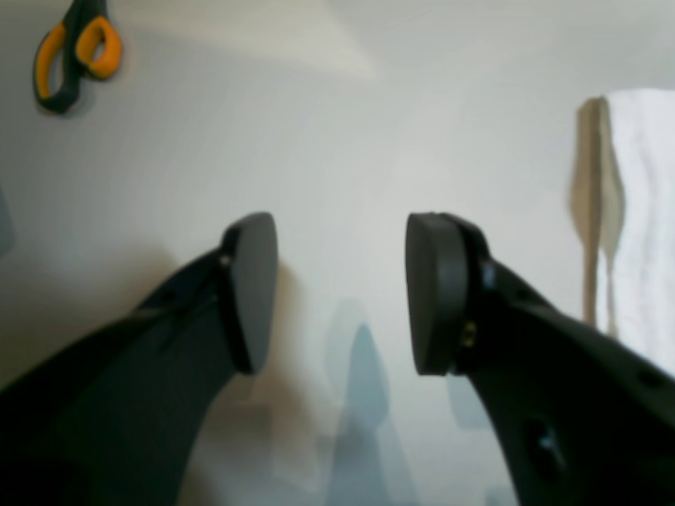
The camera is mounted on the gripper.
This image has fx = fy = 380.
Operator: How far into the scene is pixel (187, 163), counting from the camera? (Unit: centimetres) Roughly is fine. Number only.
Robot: 25
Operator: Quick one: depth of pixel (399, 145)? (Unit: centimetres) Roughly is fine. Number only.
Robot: 20
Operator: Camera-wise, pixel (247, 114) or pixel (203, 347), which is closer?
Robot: pixel (203, 347)
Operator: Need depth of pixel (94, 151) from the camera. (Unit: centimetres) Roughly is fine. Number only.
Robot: 29
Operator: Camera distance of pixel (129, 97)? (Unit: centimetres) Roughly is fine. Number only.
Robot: 29
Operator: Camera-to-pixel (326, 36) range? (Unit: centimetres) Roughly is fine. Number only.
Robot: 24
